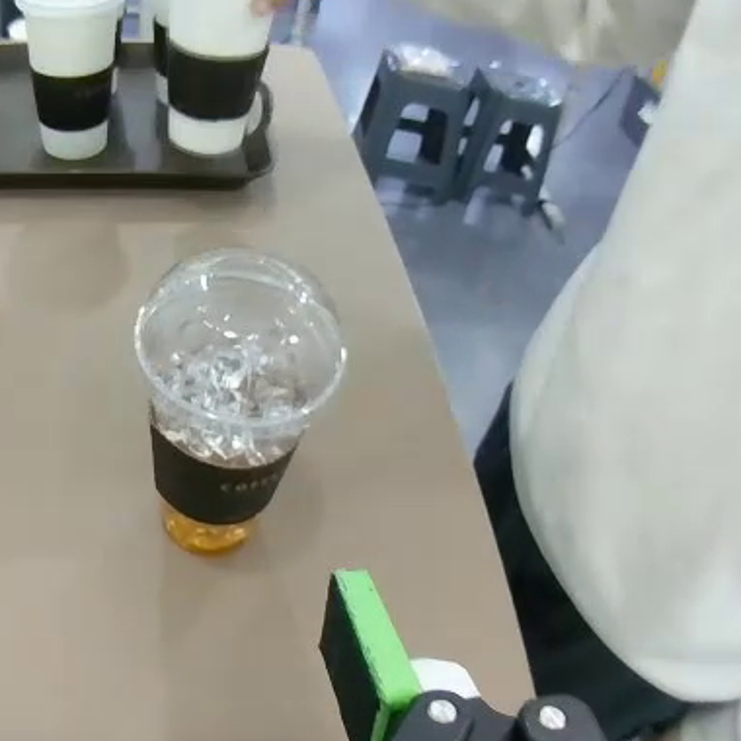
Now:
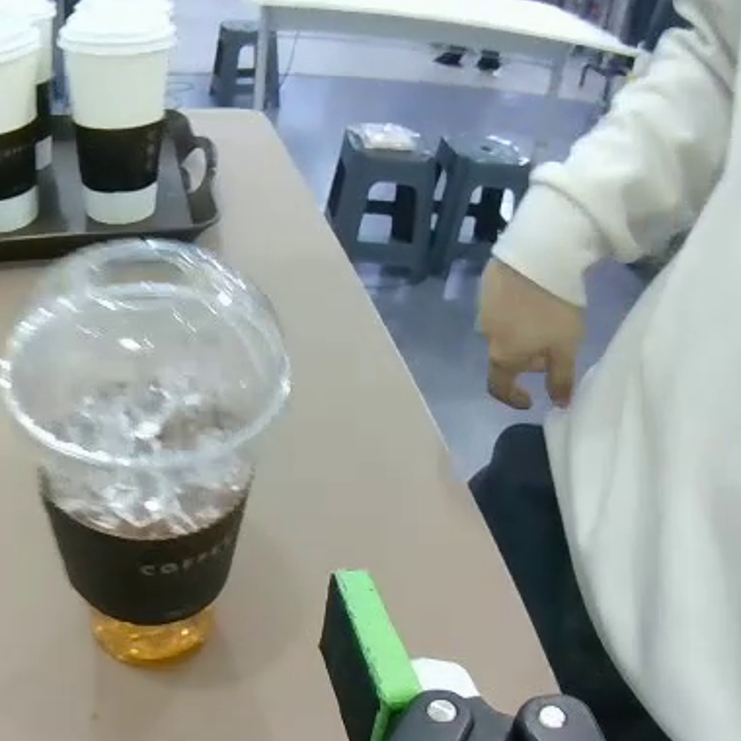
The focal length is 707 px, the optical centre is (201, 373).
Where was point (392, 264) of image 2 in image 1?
[417, 183]
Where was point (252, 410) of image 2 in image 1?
[316, 385]
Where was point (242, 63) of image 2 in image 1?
out of view
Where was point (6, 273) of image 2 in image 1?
[78, 199]
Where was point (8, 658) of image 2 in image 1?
[91, 542]
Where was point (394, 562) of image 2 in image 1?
[398, 488]
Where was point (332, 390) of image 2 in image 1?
[360, 336]
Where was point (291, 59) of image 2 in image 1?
out of view
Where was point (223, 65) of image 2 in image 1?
out of view
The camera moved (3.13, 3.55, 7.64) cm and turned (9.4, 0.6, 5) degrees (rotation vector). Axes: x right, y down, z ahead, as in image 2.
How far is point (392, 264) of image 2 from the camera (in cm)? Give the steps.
Match in image 1: (417, 183)
Lens distortion: too large to triangulate
Depth by eye ~ 223.9 cm
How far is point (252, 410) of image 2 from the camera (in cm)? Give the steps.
Match in image 1: (316, 385)
Lens distortion: small
With the camera's turn undone = (316, 385) rotated by (-9.4, -0.6, -5) degrees = (316, 492)
Parallax in y = 492 - 410 = 82 px
Pixels from centre = 492 - 373 = 119 px
Depth = (focal length * move down - pixels from centre * move ahead) / parallax = (707 * 3.55 - 119 * 7.64) / 82 = (2509.85 - 909.16) / 82 = 1600.69 / 82 = 19.5 cm
